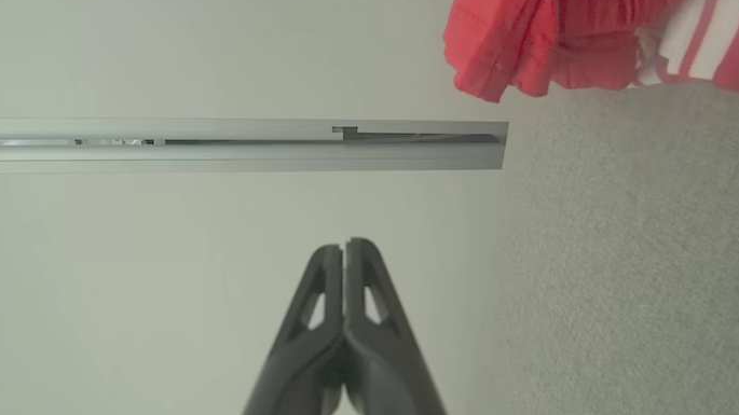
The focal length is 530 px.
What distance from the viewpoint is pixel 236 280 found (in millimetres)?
796

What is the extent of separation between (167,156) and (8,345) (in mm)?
419

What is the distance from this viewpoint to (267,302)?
811mm

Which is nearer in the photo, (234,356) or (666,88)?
(666,88)

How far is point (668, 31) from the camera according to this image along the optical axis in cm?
19.4

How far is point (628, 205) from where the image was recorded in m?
0.245

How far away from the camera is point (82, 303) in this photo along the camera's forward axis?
78.9cm

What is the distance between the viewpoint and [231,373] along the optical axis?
0.852 m

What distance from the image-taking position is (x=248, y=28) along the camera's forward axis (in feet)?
2.206

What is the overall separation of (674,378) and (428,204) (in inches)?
22.66

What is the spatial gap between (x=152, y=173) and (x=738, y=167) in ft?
2.276

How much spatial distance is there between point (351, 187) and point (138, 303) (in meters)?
0.373

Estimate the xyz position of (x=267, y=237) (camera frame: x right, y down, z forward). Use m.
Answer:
(-0.152, 0.044, 0.776)

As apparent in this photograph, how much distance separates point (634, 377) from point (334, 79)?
1.814ft

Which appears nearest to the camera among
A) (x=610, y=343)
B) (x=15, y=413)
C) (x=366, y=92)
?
(x=610, y=343)

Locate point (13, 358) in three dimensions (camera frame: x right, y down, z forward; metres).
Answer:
(-0.568, 0.241, 0.811)

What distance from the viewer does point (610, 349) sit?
0.252m

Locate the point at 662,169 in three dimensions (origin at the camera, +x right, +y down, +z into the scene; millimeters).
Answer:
(119, -15, 222)

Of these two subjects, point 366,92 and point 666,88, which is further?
point 366,92

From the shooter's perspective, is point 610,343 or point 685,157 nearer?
point 685,157

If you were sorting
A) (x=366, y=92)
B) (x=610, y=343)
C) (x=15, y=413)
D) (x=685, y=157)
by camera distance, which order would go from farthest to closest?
(x=15, y=413) > (x=366, y=92) > (x=610, y=343) > (x=685, y=157)

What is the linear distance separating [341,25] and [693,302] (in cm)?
57.0

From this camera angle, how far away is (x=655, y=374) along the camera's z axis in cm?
21.8
